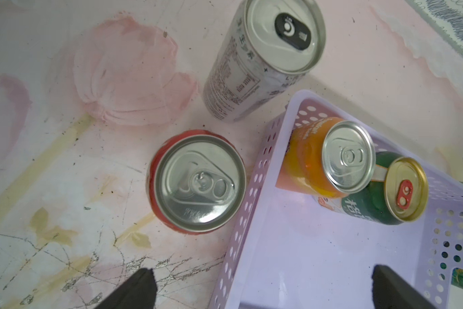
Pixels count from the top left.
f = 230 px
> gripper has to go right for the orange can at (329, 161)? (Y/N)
Y.
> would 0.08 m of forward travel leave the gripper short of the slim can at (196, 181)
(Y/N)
N.
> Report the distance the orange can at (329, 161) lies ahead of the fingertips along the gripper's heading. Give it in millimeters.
90
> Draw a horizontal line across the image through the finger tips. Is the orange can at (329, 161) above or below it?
Above.
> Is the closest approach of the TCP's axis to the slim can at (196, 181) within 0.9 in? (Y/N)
N.
